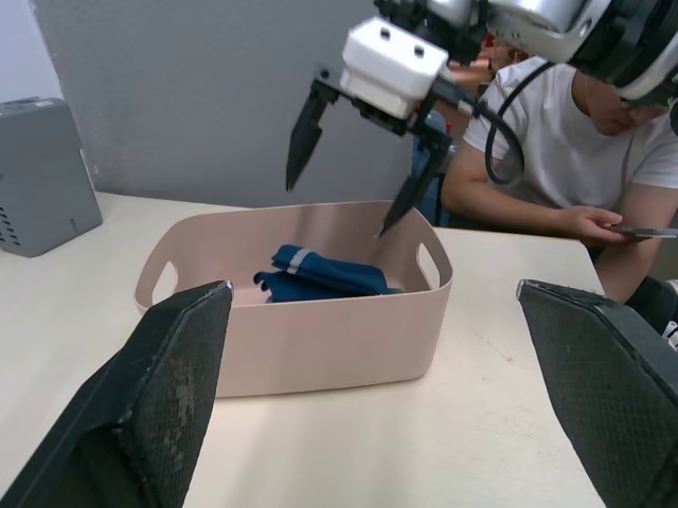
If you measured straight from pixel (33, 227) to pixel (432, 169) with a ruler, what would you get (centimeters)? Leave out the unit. 54
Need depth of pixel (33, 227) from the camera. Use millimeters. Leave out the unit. 544
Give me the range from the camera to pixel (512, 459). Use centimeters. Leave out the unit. 28
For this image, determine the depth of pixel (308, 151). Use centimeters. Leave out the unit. 30
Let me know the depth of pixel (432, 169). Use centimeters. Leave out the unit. 27
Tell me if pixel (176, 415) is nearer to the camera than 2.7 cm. Nope.
